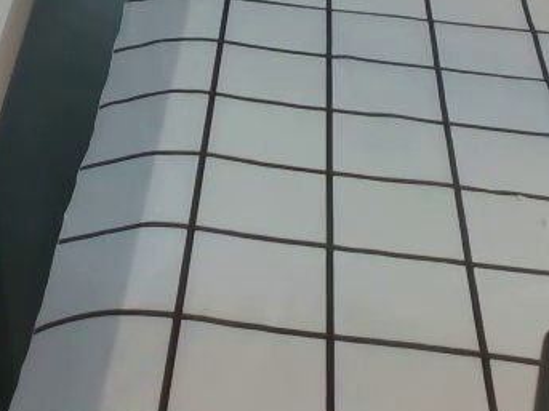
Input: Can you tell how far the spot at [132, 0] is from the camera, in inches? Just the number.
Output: 19.9
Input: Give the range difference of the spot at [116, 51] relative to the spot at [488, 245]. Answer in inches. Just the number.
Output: 2.5
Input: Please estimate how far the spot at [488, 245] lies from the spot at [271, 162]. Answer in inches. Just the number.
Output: 3.9
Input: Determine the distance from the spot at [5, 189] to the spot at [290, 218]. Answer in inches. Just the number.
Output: 16.6
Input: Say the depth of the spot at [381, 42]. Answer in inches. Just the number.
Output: 19.9
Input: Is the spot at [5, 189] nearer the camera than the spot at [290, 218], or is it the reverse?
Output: spot at [290, 218]
